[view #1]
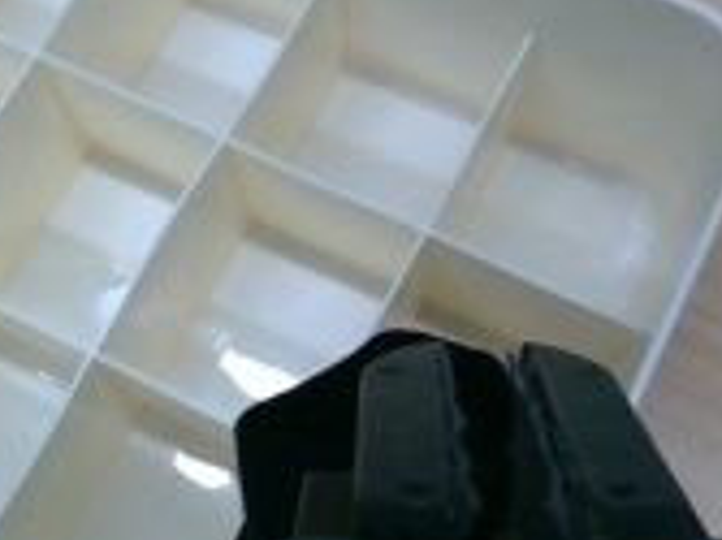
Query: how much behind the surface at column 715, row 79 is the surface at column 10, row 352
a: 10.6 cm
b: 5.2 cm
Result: b
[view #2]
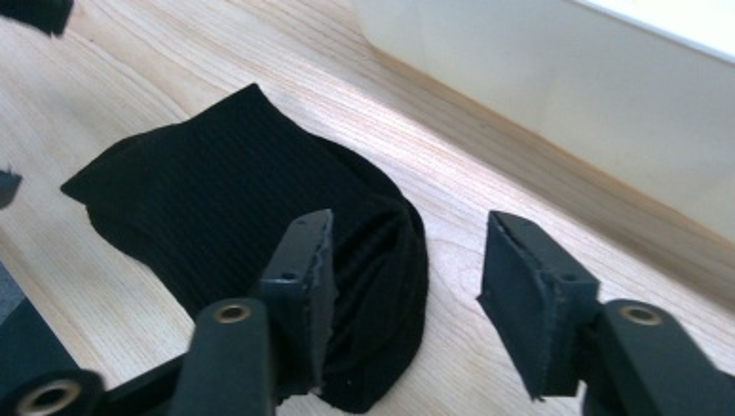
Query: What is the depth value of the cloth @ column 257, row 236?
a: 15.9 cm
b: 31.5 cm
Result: a
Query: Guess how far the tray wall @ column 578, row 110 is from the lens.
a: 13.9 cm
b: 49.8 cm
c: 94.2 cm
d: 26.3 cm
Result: a
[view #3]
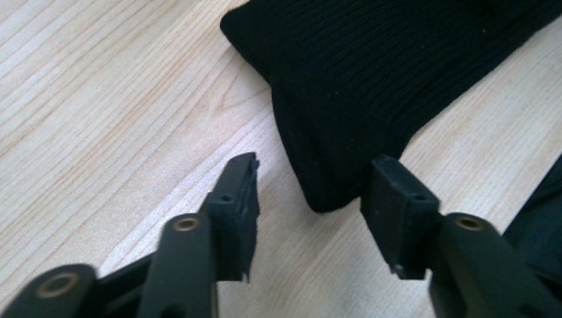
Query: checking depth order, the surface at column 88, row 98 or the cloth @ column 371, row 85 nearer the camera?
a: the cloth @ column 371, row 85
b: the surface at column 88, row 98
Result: a
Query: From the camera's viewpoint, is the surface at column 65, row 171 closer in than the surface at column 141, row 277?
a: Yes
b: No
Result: b
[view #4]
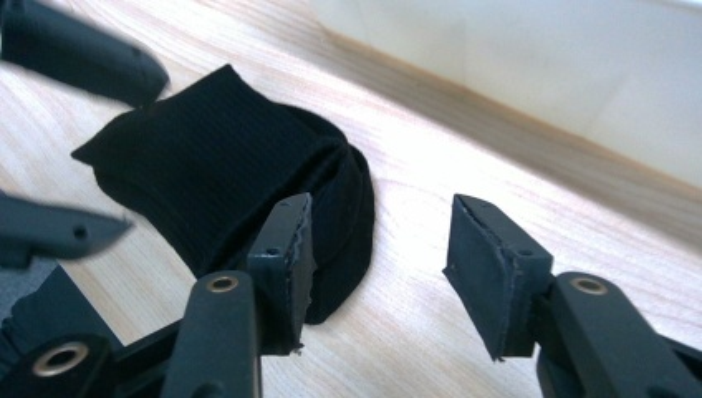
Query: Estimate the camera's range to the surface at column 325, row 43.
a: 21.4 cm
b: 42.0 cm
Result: a
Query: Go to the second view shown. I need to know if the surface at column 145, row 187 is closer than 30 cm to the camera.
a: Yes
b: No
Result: a
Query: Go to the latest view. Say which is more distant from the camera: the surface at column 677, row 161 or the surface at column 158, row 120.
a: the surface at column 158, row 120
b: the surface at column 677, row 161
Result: a
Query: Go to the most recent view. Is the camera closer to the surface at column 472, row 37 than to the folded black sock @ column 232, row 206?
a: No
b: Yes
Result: b
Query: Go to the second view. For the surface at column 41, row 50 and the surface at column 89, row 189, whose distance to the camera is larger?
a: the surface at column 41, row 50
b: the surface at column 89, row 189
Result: a
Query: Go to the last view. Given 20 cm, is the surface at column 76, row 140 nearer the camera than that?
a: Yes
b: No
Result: b
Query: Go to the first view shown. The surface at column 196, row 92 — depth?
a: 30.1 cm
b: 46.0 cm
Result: a
